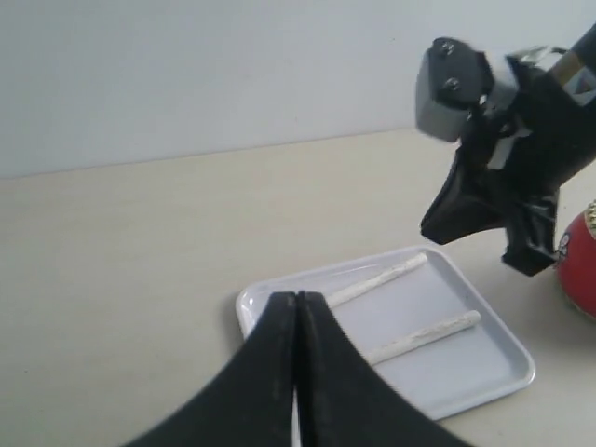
Of the surface at (215,101) and the surface at (398,291), the one nearer the lens is the surface at (398,291).
As for the surface at (209,115) and the surface at (224,344), the farther away is the surface at (209,115).
Measured in 3D, the distance from the surface at (334,323) to the surface at (224,344) is 38.8 cm.
The surface at (206,231) appears at a camera distance of 59.3 cm.
In this image, the depth of the surface at (334,323) is roughly 9.8 cm.
